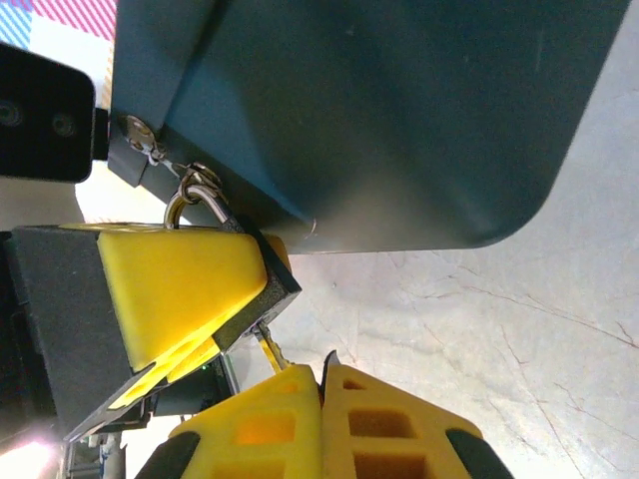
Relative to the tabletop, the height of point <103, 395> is 0.15 metres.
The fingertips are 0.10 metres off the tabletop.
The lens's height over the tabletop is 0.16 metres.
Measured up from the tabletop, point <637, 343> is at 0.00 metres.
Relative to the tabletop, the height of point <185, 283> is 0.13 metres.
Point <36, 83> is 0.18 metres above the tabletop.
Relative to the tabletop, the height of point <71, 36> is 0.21 metres.
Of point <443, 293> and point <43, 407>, point <443, 293> is lower.
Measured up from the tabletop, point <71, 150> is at 0.16 metres.
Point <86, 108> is 0.16 metres above the tabletop.
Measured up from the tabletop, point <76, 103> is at 0.16 metres.
